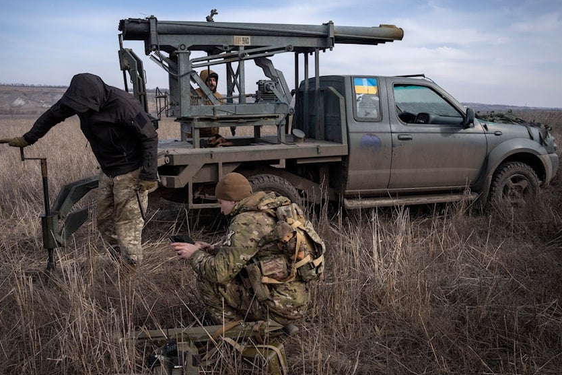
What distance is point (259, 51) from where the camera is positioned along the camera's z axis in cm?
549

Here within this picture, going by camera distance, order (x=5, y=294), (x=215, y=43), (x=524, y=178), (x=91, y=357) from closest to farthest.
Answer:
1. (x=91, y=357)
2. (x=5, y=294)
3. (x=215, y=43)
4. (x=524, y=178)

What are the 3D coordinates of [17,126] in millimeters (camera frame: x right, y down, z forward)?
(-8478, -1974, 15726)

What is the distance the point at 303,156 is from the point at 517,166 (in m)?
2.80

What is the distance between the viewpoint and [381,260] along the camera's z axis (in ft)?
12.4

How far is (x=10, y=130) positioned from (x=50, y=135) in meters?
2.11

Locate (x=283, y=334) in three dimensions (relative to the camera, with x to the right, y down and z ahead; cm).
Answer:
(1, 84, 288)

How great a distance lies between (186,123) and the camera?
5.37m

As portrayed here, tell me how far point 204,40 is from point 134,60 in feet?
2.53

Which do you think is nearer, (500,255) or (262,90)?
(500,255)

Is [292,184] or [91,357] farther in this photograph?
[292,184]

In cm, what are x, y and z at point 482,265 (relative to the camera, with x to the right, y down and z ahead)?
(165, 64, 413)

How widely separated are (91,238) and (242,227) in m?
2.66

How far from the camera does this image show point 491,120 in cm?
650

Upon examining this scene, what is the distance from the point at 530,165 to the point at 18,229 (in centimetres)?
610

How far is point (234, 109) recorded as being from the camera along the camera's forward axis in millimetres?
5223

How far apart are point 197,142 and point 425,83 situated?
2776mm

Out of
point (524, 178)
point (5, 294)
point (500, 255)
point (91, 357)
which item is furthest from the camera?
point (524, 178)

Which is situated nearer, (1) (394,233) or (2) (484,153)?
(1) (394,233)

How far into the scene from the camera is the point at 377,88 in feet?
18.4

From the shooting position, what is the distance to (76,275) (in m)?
3.00

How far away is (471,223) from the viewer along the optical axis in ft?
18.0

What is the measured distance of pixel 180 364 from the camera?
2578 millimetres
